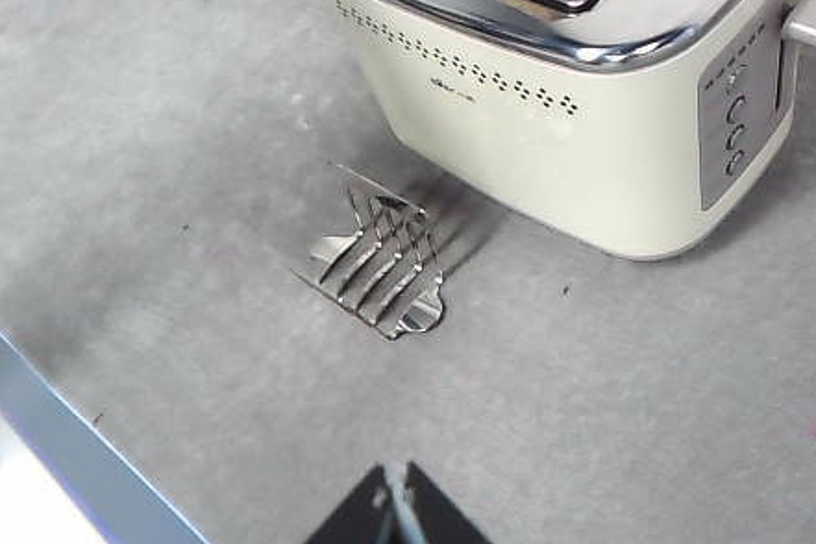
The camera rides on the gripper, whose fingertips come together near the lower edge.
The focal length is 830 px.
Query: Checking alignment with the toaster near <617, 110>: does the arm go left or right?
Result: right
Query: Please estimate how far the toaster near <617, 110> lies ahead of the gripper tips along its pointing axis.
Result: 276 millimeters
